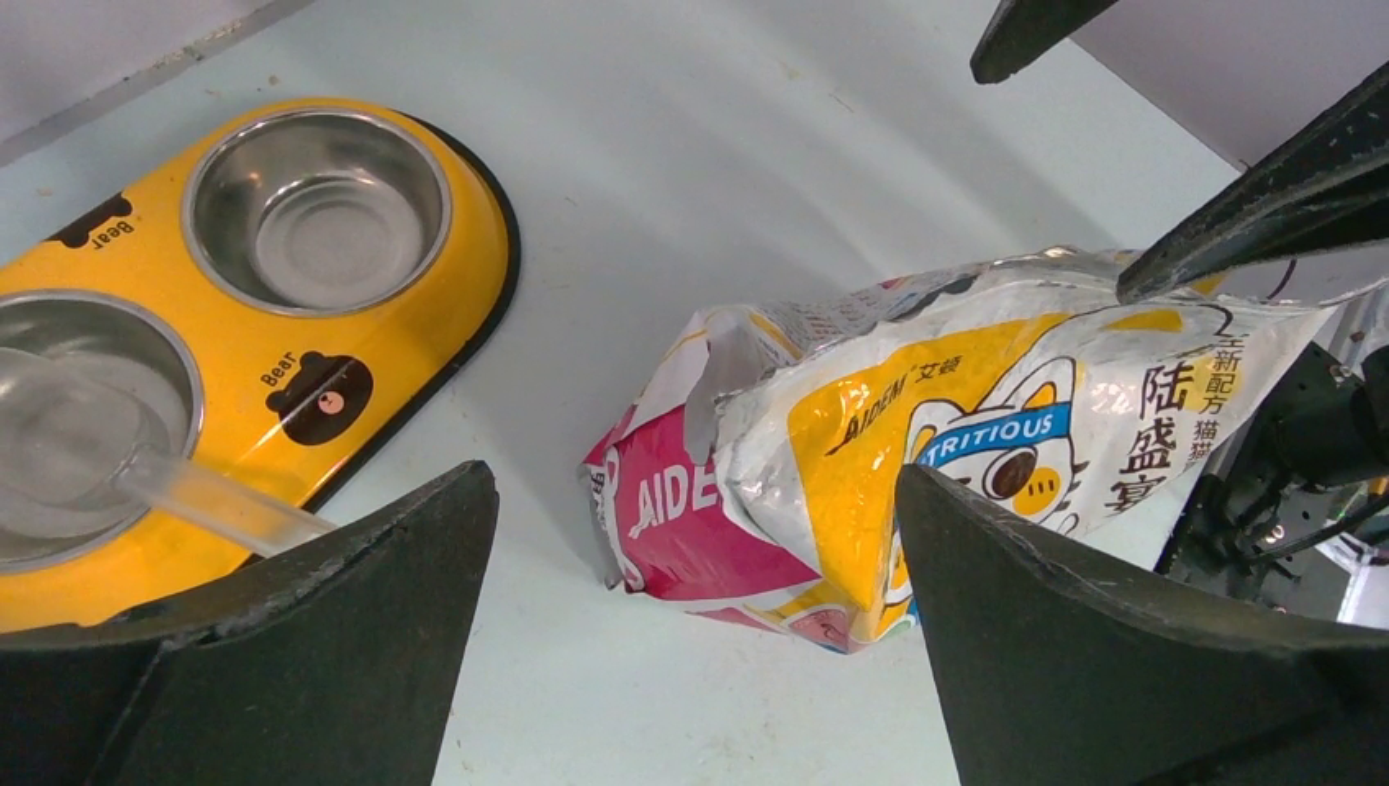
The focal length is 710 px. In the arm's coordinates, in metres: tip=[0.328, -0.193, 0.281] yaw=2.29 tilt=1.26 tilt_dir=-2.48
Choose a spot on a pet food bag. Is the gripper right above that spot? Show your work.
Pet food bag: pixel (981, 372)
Spot straight below the gripper: (605, 599)
Offset right in the picture ≈ 0.110 m
Offset up in the picture ≈ 0.055 m
Picture right, in the arm's axes = (cos(yaw), sin(yaw)) = (cos(2.29), sin(2.29)) = (-0.659, 0.752)
Picture up, in the arm's axes = (-sin(yaw), cos(yaw)) = (-0.752, -0.659)
Move = offset right × picture right + offset up × picture up = 0.110 × (-0.659, 0.752) + 0.055 × (-0.752, -0.659) = (-0.114, 0.046) m
Goal = tip + move = (0.328, -0.193) + (-0.114, 0.046) = (0.214, -0.147) m
Length of the move = √((-0.114)² + 0.046²) = 0.123 m
Lined up (within 0.02 m)? 0.123 ≥ 0.02, so no
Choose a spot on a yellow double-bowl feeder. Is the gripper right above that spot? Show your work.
Yellow double-bowl feeder: pixel (277, 290)
Spot straight below the gripper: (605, 599)
Offset right in the picture ≈ -0.200 m
Offset up in the picture ≈ 0.169 m
Picture right, in the arm's axes = (cos(yaw), sin(yaw)) = (cos(2.29), sin(2.29)) = (-0.659, 0.752)
Picture up, in the arm's axes = (-sin(yaw), cos(yaw)) = (-0.752, -0.659)
Move = offset right × picture right + offset up × picture up = -0.200 × (-0.659, 0.752) + 0.169 × (-0.752, -0.659) = (0.005, -0.262) m
Goal = tip + move = (0.328, -0.193) + (0.005, -0.262) = (0.333, -0.455) m
Length of the move = √(0.005² + (-0.262)²) = 0.262 m
Lined up (within 0.02 m)? 0.262 ≥ 0.02, so no
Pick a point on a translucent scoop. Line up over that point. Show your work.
Translucent scoop: pixel (89, 459)
Spot straight below the gripper: (605, 599)
Offset right in the picture ≈ -0.266 m
Offset up in the picture ≈ 0.062 m
Picture right, in the arm's axes = (cos(yaw), sin(yaw)) = (cos(2.29), sin(2.29)) = (-0.659, 0.752)
Picture up, in the arm's axes = (-sin(yaw), cos(yaw)) = (-0.752, -0.659)
Move = offset right × picture right + offset up × picture up = -0.266 × (-0.659, 0.752) + 0.062 × (-0.752, -0.659) = (0.129, -0.241) m
Goal = tip + move = (0.328, -0.193) + (0.129, -0.241) = (0.457, -0.434) m
Length of the move = √(0.129² + (-0.241)²) = 0.273 m
Lined up to begin with (within 0.02 m)? 0.273 ≥ 0.02, so no
